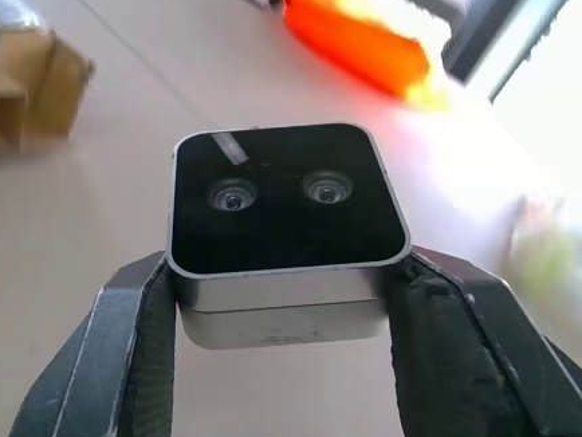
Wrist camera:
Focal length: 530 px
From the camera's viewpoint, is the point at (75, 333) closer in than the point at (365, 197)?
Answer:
Yes.
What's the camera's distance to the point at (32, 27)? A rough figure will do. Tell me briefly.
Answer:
The depth of the point at (32, 27) is 21 cm.
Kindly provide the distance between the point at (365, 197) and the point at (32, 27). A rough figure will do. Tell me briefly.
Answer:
The straight-line distance between the point at (365, 197) and the point at (32, 27) is 18 cm.
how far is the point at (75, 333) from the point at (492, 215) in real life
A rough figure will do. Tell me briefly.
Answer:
A string stretched from the point at (492, 215) to the point at (75, 333) would measure 34 cm.
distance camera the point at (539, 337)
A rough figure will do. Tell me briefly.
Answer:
From the viewpoint of this photo, the point at (539, 337) is 7 cm away.
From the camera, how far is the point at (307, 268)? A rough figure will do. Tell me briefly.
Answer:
The distance between the lens and the point at (307, 268) is 9 cm.
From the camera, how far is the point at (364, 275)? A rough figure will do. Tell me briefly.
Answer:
From the lens, the point at (364, 275) is about 9 cm away.
